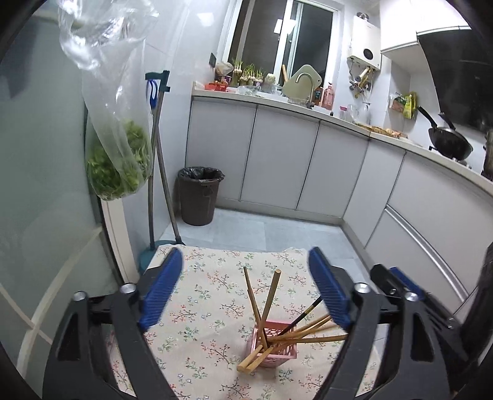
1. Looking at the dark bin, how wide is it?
21.7cm.
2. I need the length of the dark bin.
36.8cm.
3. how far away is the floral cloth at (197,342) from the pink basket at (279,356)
17.6cm.
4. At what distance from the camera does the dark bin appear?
97.7cm.
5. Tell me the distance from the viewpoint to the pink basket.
22.8cm.
